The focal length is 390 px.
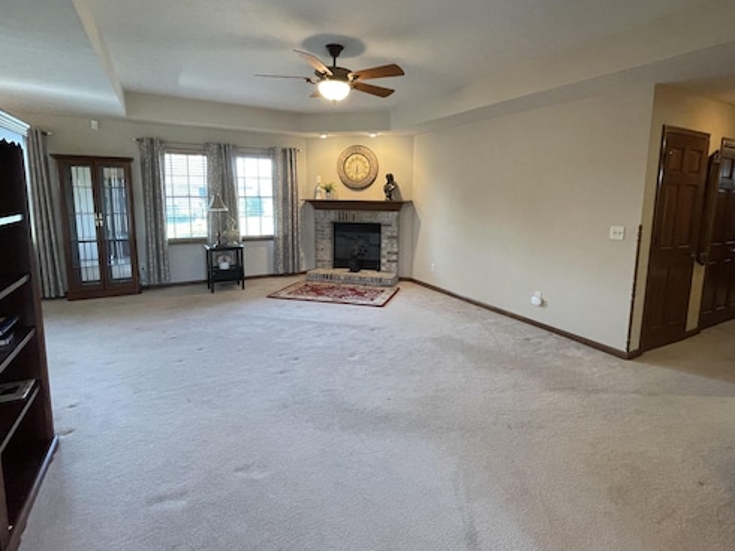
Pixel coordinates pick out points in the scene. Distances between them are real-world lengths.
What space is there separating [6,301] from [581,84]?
14.8ft

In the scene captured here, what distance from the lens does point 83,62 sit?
121 inches

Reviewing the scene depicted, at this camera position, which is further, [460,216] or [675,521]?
[460,216]

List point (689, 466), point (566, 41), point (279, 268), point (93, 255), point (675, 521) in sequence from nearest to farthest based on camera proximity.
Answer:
point (675, 521), point (689, 466), point (566, 41), point (93, 255), point (279, 268)

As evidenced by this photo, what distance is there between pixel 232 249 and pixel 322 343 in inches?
119

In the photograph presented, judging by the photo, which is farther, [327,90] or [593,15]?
[327,90]

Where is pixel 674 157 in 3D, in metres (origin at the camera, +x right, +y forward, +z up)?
(2.87, 3.46, 1.11)

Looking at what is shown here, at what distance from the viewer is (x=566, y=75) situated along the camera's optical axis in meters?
3.32

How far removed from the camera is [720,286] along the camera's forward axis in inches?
176

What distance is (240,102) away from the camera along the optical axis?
18.6ft

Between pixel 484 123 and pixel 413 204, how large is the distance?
1954 mm

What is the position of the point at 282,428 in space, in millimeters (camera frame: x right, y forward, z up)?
(-544, 2634, -976)

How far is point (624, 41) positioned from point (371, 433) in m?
3.46

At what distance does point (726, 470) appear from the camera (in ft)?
7.22

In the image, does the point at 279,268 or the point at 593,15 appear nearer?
the point at 593,15

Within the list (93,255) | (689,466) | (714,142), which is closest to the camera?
(689,466)

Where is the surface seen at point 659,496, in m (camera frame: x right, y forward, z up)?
(1.50, 2.04, -1.12)

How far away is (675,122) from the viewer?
133 inches

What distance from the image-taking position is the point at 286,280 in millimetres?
6831

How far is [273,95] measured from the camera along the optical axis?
5.12 metres

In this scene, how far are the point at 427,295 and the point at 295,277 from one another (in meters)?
2.46

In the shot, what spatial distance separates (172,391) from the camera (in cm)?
312

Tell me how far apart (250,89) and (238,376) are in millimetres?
3578
